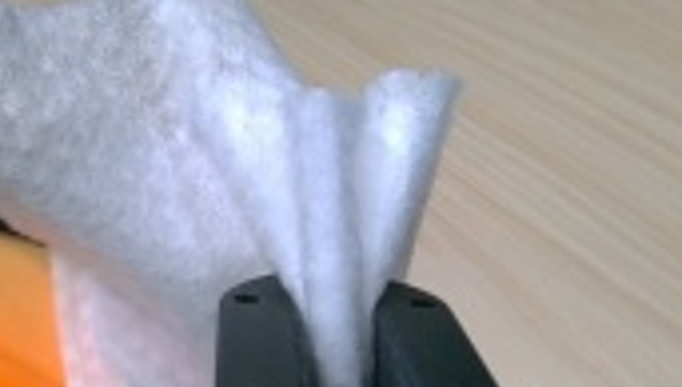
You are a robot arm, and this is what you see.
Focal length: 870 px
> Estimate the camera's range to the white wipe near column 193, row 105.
Roughly 12.0cm from the viewpoint.
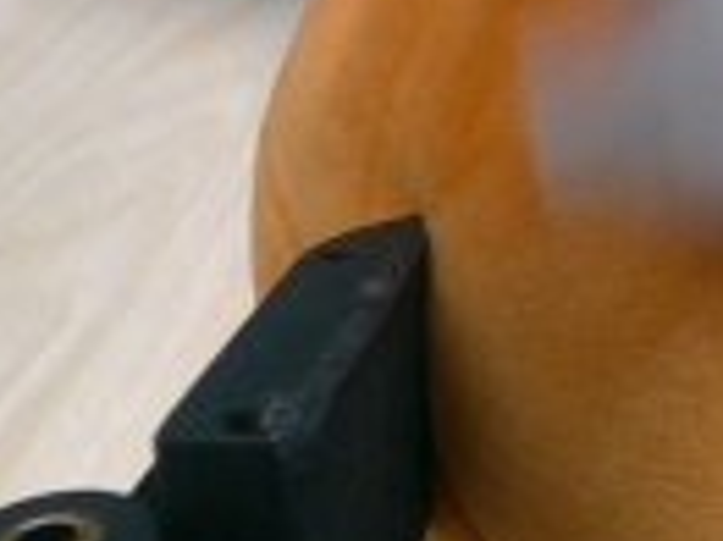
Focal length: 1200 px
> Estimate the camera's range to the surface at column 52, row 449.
Roughly 20.9cm from the viewpoint.
